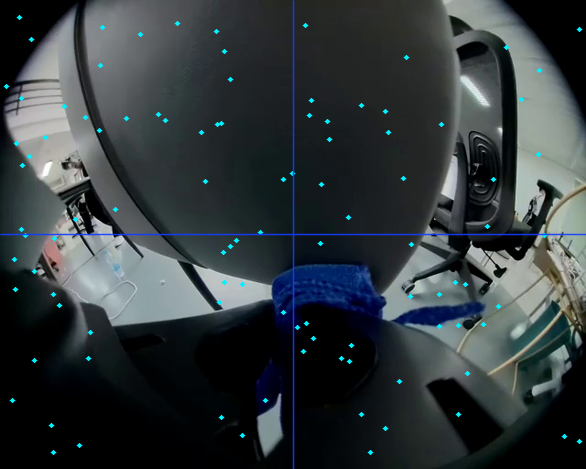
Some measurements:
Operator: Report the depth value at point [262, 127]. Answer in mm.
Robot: 123 mm
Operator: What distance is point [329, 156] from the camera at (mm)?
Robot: 129 mm
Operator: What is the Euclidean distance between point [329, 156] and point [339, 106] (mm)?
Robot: 61 mm
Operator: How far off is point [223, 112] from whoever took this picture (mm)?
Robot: 118 mm
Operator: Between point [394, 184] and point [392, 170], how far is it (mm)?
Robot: 16 mm
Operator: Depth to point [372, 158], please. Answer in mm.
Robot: 128 mm
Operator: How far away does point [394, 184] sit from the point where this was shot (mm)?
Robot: 135 mm
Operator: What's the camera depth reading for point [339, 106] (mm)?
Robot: 115 mm
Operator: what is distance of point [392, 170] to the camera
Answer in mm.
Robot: 130 mm
